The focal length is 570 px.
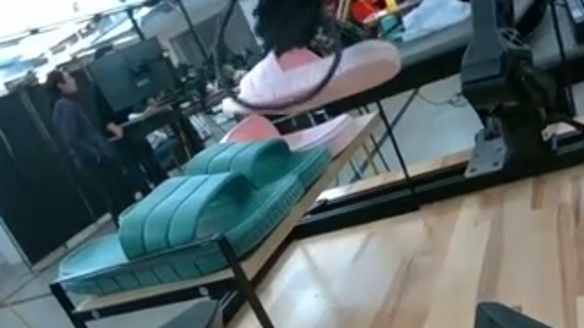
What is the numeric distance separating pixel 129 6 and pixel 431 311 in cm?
488.8

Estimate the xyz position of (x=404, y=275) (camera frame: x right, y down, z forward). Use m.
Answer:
(0.125, 0.124, 0.622)

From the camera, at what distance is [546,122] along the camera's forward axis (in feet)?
2.319

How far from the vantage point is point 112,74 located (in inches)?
177.00

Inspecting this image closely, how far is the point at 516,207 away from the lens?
2.170ft

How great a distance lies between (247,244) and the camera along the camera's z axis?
1.410ft

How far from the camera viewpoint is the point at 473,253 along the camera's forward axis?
60.2 cm

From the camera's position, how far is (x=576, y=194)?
2.056 feet

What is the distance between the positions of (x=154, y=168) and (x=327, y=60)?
4.187m

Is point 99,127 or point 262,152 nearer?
point 262,152

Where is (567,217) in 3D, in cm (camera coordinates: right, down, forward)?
(28.7, 5.6, 58.9)

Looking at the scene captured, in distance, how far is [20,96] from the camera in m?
4.763

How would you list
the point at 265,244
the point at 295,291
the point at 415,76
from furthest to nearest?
the point at 415,76 > the point at 295,291 > the point at 265,244

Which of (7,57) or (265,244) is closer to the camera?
(265,244)

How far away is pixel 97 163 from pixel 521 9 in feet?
12.775

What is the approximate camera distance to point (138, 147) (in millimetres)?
4579

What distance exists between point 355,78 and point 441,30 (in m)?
0.628

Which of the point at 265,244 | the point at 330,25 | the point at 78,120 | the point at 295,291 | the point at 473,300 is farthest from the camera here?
the point at 78,120

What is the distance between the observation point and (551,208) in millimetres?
620

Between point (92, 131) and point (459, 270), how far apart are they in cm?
423.8

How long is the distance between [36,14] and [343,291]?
188.12 inches

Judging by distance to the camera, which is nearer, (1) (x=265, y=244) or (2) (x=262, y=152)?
(1) (x=265, y=244)

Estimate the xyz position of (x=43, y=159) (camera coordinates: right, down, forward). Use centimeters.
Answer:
(-207.8, -2.9, 481.7)
